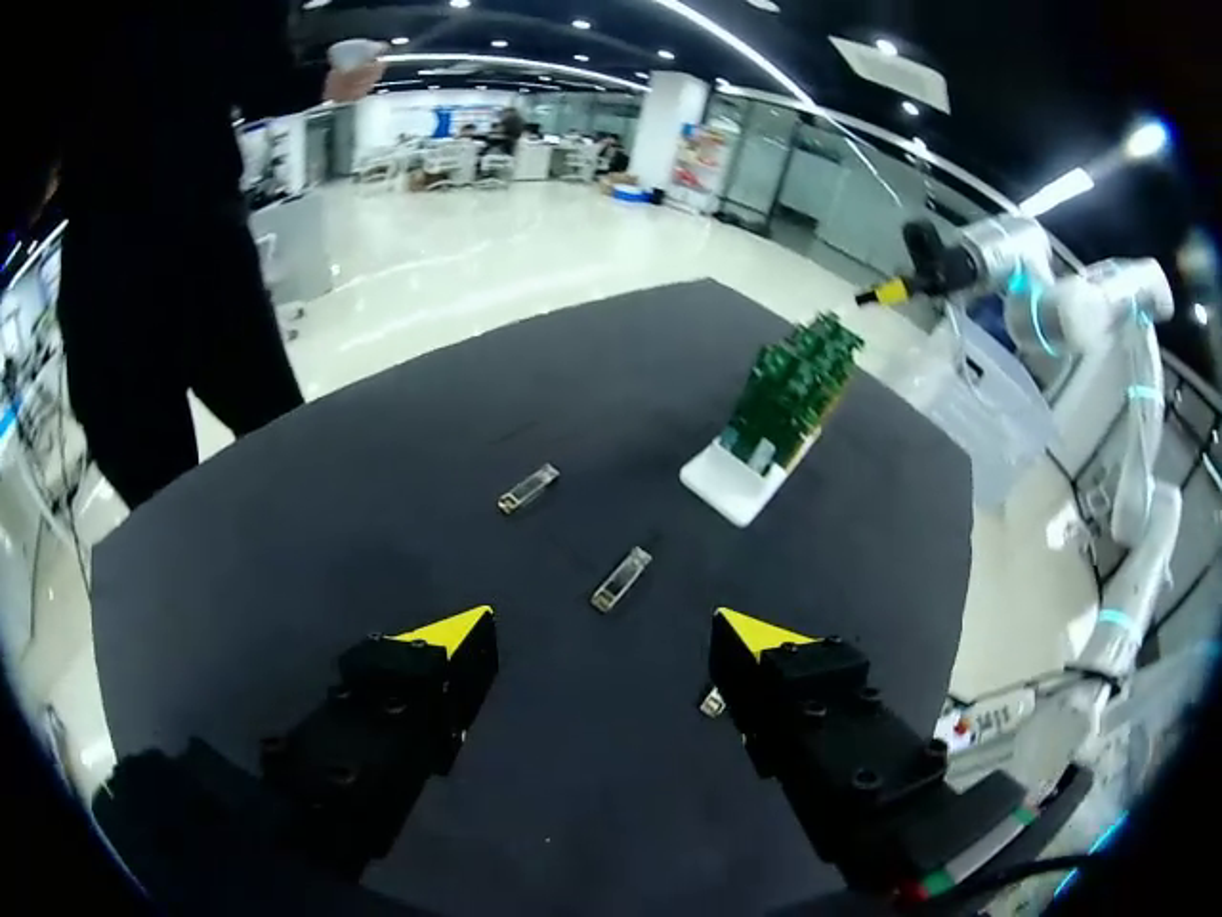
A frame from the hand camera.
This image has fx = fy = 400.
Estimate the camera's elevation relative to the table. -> 0.268 metres.
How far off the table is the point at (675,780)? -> 0.000 metres.
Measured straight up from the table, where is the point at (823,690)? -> 0.190 metres.
